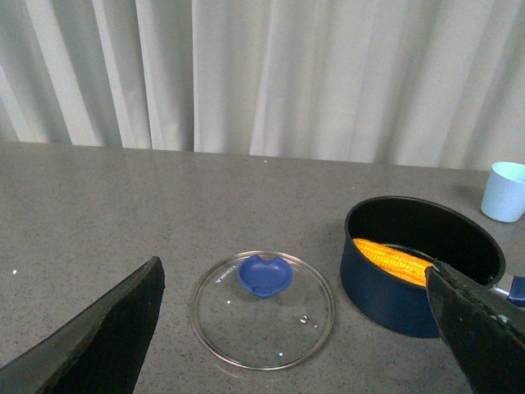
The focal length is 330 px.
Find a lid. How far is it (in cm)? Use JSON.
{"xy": [263, 308], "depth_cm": 38.5}
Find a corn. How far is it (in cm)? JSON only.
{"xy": [402, 264], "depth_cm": 36.3}
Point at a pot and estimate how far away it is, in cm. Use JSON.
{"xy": [425, 229], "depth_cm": 44.9}
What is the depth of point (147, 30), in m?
0.600
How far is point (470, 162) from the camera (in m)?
0.738
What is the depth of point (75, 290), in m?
0.404
